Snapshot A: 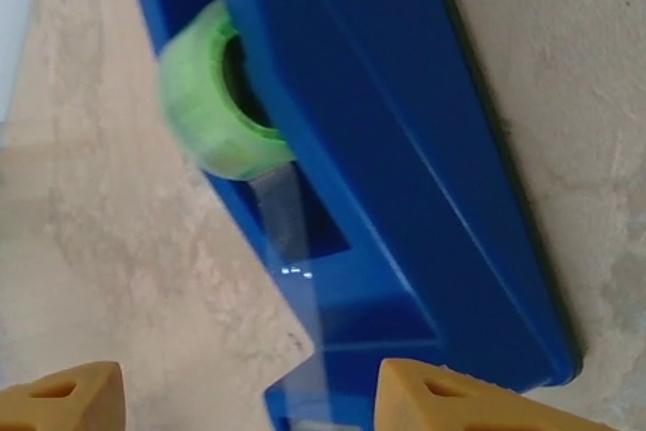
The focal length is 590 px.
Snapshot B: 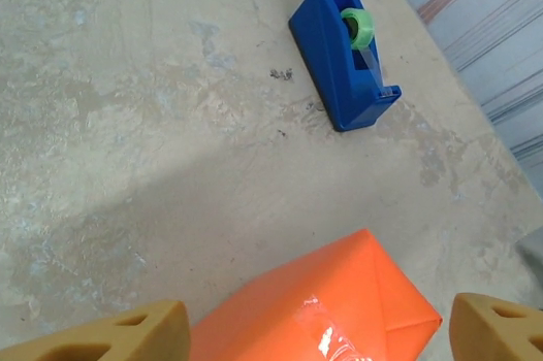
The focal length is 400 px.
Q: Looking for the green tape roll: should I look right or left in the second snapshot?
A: right
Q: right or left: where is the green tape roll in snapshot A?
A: left
